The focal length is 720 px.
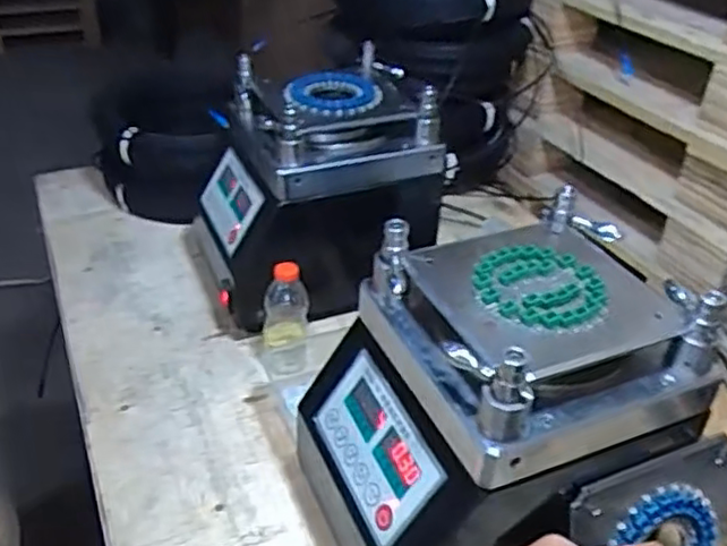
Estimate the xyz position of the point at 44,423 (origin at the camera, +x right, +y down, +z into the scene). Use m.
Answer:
(-0.862, 0.406, 1.950)

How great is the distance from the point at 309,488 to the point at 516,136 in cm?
84.9

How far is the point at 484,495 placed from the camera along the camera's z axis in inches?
20.18

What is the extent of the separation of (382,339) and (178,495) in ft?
0.946

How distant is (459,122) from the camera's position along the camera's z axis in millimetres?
1246

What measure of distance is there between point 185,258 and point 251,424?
37.5 cm

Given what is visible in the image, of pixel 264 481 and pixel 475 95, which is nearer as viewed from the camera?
pixel 264 481

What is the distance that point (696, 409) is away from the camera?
22.52 inches

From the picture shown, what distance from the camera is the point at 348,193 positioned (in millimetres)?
873

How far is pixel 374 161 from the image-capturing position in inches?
34.13

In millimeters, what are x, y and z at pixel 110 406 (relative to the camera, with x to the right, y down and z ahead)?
(-293, 154, 834)

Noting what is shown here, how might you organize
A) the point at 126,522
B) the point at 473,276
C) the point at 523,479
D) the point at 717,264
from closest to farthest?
the point at 523,479
the point at 473,276
the point at 126,522
the point at 717,264

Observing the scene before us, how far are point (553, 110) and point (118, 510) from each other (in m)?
1.051

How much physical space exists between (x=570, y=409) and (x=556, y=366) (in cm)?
4.0

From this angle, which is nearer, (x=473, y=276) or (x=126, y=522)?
(x=473, y=276)

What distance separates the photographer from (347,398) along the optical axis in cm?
64.4

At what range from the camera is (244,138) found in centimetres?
93.9

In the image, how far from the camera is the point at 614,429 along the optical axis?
1.749ft

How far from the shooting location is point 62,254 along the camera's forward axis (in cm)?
107.8

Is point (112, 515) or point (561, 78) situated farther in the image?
point (561, 78)

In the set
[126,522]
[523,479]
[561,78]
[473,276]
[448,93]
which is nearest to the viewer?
[523,479]

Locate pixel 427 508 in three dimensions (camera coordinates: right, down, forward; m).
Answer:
(0.048, 0.177, 0.542)

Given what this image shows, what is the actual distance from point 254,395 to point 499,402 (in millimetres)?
439
